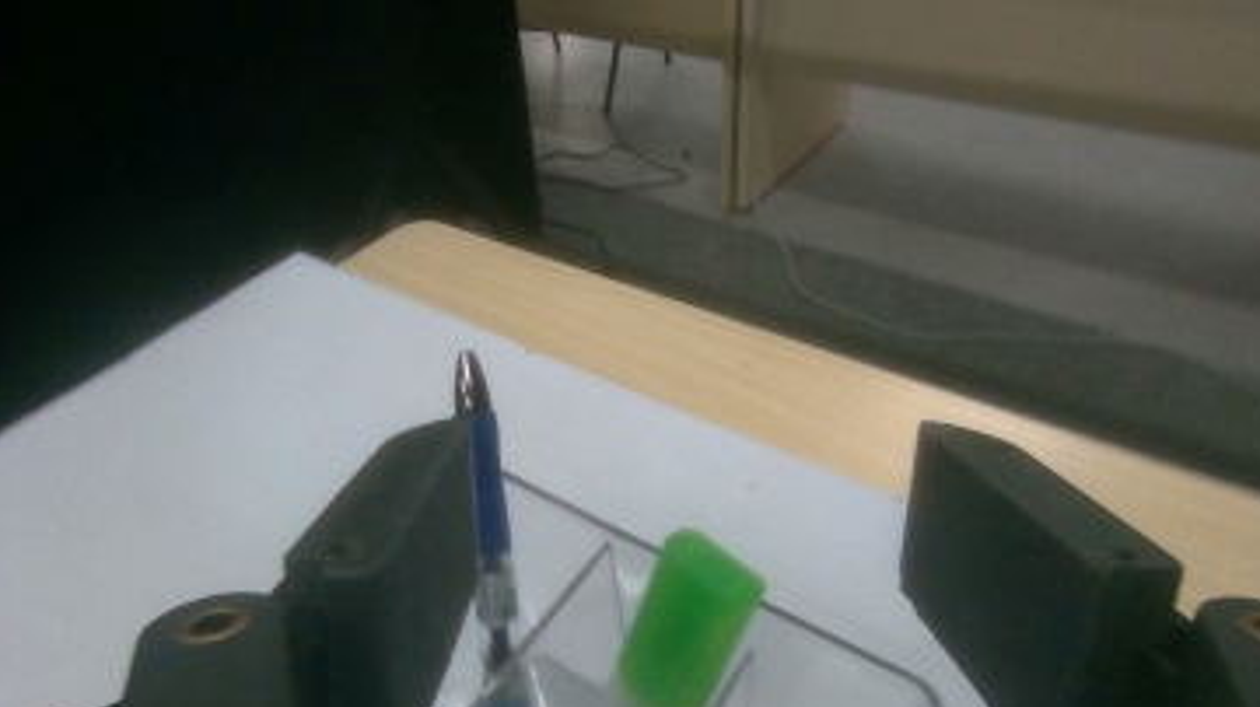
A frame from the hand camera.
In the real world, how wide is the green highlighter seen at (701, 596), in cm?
2.2 cm
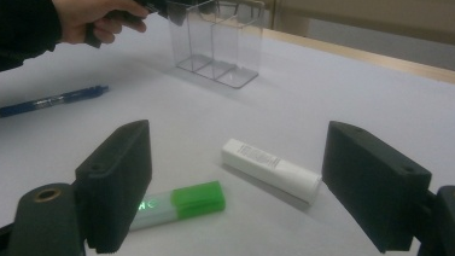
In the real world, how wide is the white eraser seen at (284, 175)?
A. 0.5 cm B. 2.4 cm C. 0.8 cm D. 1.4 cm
B. 2.4 cm
